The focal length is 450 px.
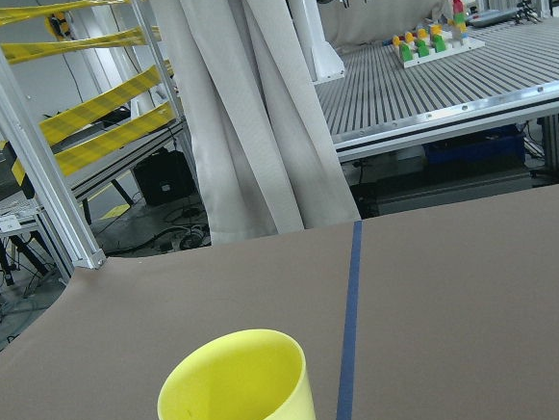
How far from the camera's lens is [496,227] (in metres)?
0.452

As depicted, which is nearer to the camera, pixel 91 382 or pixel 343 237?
pixel 91 382

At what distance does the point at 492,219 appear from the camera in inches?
18.49

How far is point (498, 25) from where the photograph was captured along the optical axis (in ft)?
6.950

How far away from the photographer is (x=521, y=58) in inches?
52.52

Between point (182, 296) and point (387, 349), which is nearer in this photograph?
point (387, 349)

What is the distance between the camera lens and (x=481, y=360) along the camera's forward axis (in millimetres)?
303

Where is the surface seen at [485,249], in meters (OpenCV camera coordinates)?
(0.194, 0.038, 0.422)

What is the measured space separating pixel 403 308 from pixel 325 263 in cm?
12.1

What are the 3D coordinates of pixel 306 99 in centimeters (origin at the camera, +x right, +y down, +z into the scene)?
(6.1, -24.9, 101.8)

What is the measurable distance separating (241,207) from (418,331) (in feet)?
2.828

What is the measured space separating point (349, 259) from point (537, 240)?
0.176 meters

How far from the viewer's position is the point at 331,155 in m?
1.058

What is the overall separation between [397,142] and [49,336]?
85.3 cm

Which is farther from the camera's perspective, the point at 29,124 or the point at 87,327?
the point at 29,124

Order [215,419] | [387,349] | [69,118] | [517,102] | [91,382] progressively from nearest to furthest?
[215,419], [387,349], [91,382], [517,102], [69,118]

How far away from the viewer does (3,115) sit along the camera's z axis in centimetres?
55.5

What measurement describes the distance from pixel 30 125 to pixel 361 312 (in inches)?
18.69

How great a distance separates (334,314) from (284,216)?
69.7 cm

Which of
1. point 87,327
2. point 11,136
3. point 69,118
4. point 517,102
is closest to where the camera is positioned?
point 87,327

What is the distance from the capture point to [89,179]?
162.5cm

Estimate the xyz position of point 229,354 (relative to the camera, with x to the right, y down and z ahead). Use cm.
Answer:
(-2.9, 8.4, 25.7)

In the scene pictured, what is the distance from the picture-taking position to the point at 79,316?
0.529 meters
